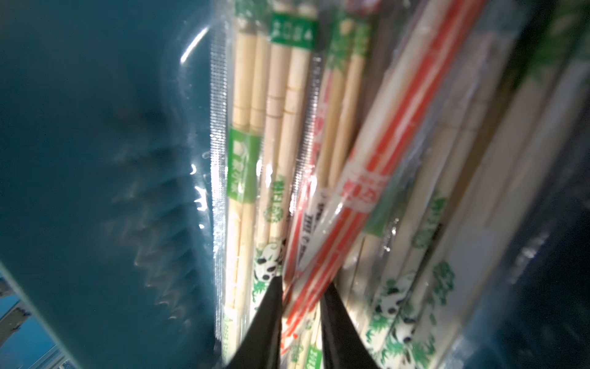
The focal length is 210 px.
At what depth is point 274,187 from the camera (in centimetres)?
7.3

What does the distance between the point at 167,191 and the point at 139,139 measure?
2.5cm

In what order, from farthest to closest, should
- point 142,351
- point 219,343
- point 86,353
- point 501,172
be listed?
point 219,343, point 142,351, point 86,353, point 501,172

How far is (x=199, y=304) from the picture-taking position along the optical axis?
5.32 inches

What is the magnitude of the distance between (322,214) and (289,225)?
0.048ft

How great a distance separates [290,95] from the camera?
0.060 meters

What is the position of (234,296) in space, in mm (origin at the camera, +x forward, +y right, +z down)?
(98, -28, 52)

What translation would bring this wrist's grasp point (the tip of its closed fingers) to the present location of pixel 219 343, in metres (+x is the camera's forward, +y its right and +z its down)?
(0.051, -0.053, 0.058)

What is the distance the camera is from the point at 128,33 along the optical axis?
6.2 centimetres

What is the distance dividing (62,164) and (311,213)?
0.077m

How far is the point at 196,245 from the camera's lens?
11.7 centimetres

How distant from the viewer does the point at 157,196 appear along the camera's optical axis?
3.51 inches

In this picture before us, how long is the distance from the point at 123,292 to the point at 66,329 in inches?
0.70

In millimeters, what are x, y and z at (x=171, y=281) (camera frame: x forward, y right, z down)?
(111, -65, 51)

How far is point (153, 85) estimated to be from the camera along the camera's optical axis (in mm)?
74

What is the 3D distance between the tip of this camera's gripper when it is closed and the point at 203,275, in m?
0.066

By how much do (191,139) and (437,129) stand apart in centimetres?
9.1

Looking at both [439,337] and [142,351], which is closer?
[439,337]

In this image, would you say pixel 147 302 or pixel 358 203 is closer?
pixel 358 203

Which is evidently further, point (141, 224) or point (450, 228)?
point (141, 224)

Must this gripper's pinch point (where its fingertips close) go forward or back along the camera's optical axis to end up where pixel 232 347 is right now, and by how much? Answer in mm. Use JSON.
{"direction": "forward", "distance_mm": 22}

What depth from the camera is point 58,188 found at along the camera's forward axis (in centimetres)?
6.2

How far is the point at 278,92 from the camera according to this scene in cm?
6.0

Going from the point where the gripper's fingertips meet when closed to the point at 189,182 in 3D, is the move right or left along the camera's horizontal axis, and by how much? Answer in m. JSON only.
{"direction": "left", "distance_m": 0.050}

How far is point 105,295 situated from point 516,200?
0.143 metres

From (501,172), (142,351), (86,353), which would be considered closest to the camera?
(501,172)

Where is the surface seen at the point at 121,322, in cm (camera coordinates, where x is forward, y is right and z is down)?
(9.2, -7.7, 6.0)
